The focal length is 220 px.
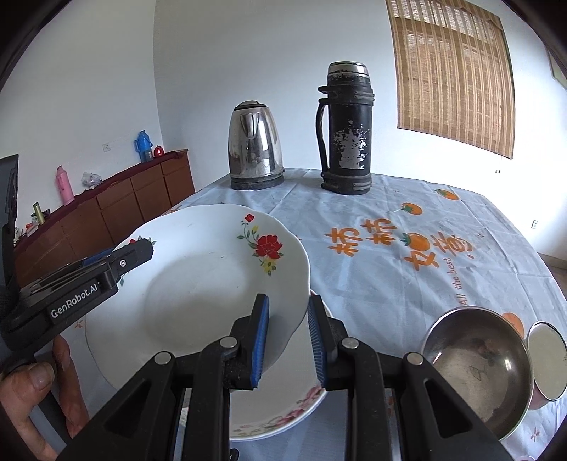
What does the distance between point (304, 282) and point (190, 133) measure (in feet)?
8.184

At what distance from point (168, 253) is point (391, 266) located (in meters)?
0.275

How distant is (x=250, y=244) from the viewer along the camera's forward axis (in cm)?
17.2

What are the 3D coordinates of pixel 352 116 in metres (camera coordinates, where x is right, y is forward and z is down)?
(0.147, 0.406, -0.283)

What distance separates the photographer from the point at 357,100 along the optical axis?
38.0 centimetres

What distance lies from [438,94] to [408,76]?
279 mm

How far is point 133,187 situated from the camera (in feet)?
5.241

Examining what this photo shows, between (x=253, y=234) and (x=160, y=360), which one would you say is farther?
(x=253, y=234)

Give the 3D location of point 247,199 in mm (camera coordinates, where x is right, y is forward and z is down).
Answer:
(-93, 516, -108)

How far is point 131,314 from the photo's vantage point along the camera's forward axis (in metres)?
0.134

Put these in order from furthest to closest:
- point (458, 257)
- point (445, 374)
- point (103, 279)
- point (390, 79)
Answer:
point (390, 79) > point (458, 257) > point (445, 374) > point (103, 279)

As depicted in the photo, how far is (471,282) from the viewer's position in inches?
9.02

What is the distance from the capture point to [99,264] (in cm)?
8.7

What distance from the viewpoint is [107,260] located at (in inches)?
4.07

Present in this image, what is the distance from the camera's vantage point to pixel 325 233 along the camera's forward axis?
0.364 m

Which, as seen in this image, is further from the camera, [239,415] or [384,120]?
[384,120]

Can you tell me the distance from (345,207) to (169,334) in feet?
1.310

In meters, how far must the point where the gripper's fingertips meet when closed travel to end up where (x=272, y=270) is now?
0.030

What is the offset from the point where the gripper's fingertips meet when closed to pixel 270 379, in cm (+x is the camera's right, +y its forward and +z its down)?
(-1.4, 3.3, 8.0)

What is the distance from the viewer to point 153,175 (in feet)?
5.897

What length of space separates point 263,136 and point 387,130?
1.380m

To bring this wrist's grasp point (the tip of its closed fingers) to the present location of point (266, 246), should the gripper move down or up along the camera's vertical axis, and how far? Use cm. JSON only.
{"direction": "up", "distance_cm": 3.5}

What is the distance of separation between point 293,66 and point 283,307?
1.908 meters

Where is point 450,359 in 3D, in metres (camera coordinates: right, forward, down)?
(0.148, 0.132, 0.104)

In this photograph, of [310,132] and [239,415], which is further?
[310,132]

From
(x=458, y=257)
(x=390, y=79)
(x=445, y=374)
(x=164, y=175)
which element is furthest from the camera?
(x=164, y=175)

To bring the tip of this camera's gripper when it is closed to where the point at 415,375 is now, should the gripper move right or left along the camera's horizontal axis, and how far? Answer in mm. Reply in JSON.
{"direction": "right", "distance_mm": 43}
